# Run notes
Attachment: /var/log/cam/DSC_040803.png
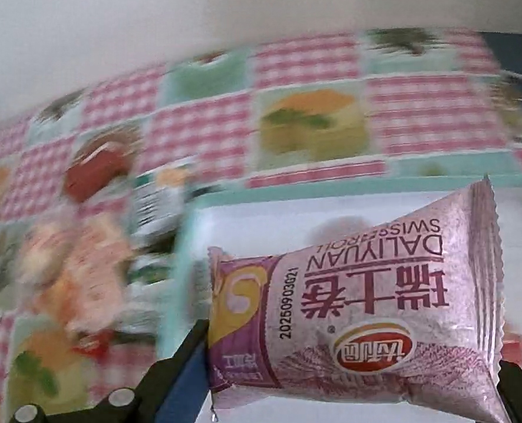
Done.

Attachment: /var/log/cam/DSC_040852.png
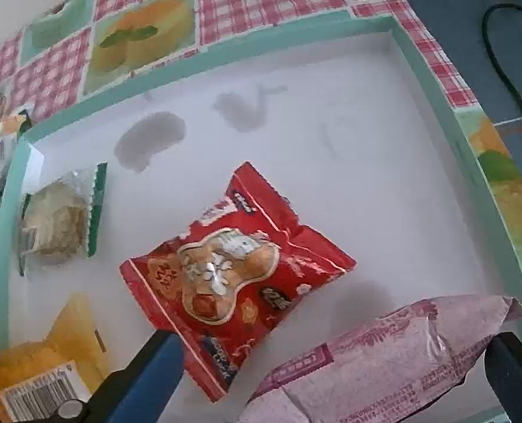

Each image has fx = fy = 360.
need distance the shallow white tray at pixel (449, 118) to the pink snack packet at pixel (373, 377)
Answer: About 138 millimeters
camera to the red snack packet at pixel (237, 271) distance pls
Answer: About 148 millimeters
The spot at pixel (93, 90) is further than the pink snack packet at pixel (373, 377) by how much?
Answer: About 199 millimeters
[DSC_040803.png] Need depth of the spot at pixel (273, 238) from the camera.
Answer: About 274 millimeters
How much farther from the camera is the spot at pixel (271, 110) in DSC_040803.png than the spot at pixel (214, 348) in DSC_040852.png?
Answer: 225 millimeters
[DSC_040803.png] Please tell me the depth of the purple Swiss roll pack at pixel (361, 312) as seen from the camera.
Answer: About 75 millimeters
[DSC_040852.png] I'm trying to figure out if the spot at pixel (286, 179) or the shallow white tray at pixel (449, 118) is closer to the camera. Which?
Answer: The shallow white tray at pixel (449, 118)
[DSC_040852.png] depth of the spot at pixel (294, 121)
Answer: About 215 millimeters
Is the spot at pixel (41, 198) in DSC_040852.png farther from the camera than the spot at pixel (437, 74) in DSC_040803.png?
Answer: No
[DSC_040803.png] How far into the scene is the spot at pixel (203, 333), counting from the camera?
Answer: About 104 millimeters
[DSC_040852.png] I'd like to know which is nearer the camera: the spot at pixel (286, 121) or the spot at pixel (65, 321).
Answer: The spot at pixel (65, 321)
